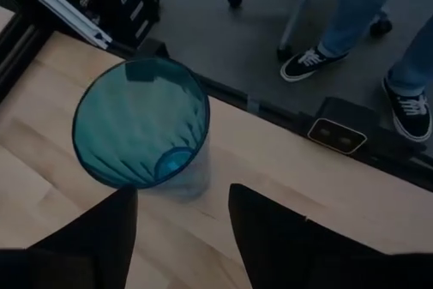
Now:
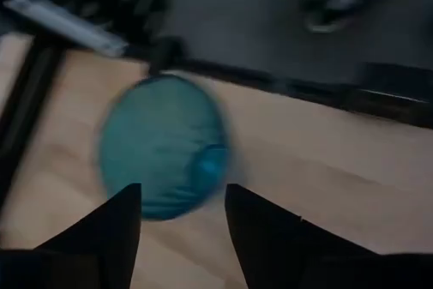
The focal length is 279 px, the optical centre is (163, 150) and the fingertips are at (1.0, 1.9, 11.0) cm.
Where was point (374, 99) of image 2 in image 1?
[330, 129]
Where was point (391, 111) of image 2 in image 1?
[342, 142]
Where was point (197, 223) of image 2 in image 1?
[152, 220]
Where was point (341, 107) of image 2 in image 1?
[300, 133]
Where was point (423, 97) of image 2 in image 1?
[371, 135]
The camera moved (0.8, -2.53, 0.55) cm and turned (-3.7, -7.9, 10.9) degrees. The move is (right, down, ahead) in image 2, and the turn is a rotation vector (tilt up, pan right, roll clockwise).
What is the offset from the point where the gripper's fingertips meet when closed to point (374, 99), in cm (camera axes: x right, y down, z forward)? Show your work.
Same point in image 1: (330, 129)
Lens distortion: small
With the camera's turn undone = (330, 129) rotated by (3.7, 7.9, -10.9) degrees = (380, 69)
Parallax in y = 69 - 99 = -30 px
Pixels from centre = 69 - 150 = -81 px
Depth = (focal length · move down - pixels from centre · move ahead) / parallax = (279 · (-2.53) - (-81) · 0.55) / (-30) = (-705.87 - (-44.55)) / (-30) = -661.32 / (-30) = 22.0 cm
Right of the camera ≈ 16.9 cm
Down from the camera ≈ -4.1 cm
Offset = (right, down, depth) - fingertips = (16.9, -4.1, 22.0) - (1.0, 1.9, 11.0) = (15.9, -6.0, 11.0) cm
Between the fingers? no
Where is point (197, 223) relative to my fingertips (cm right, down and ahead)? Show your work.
Same point in image 1: (152, 220)
Lens distortion: small
With the camera's turn undone = (152, 220) rotated by (3.7, 7.9, -10.9) degrees = (202, 199)
Parallax in y = 199 - 223 = -24 px
Pixels from centre = 199 - 150 = 49 px
Depth = (focal length · move down - pixels from centre · move ahead) / parallax = (279 · (-2.53) - 49 · 0.55) / (-24) = (-705.87 - 26.95) / (-24) = -732.82 / (-24) = 30.5 cm
Right of the camera = (x - centre x) · depth / focal length = (197 - 163) · 30.5 / 279 = 3.7 cm
Down from the camera = (y - centre y) · depth / focal length = (223 - 150) · 30.5 / 279 = 8.0 cm
Offset = (right, down, depth) - fingertips = (3.7, 8.0, 30.5) - (1.0, 1.9, 11.0) = (2.7, 6.1, 19.5) cm
Between the fingers? no
